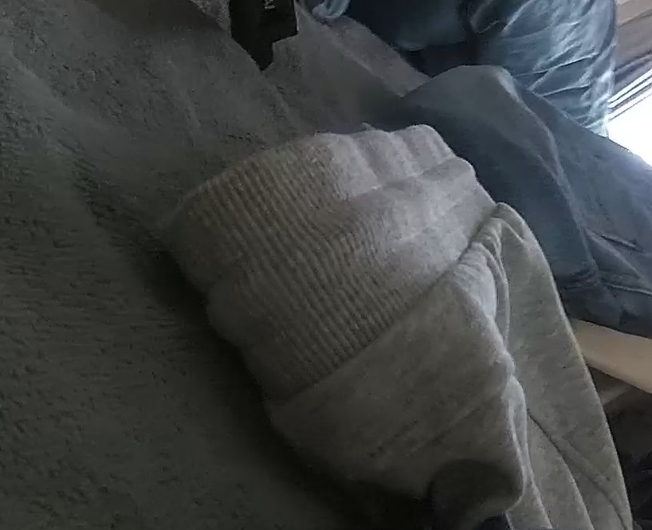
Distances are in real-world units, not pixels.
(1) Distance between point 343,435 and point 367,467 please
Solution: About 0.3 inches.
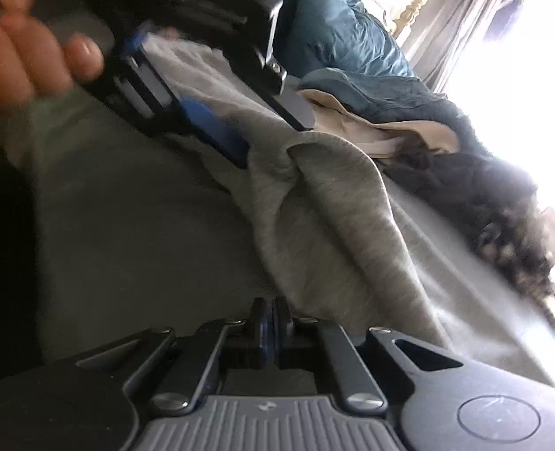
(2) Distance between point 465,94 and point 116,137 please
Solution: About 110.9 inches.
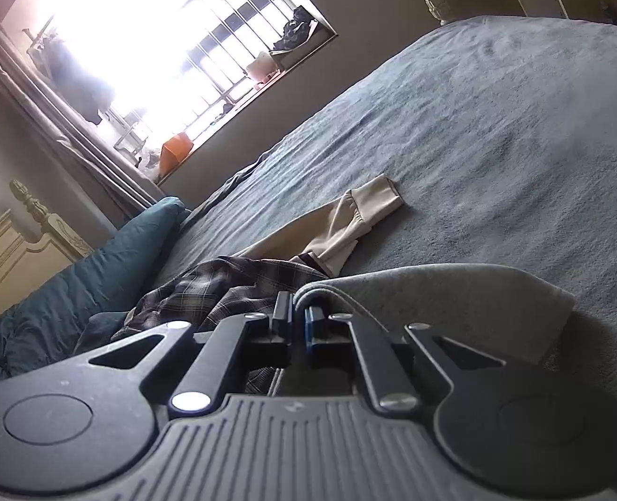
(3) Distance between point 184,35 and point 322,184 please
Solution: About 82.8 inches.
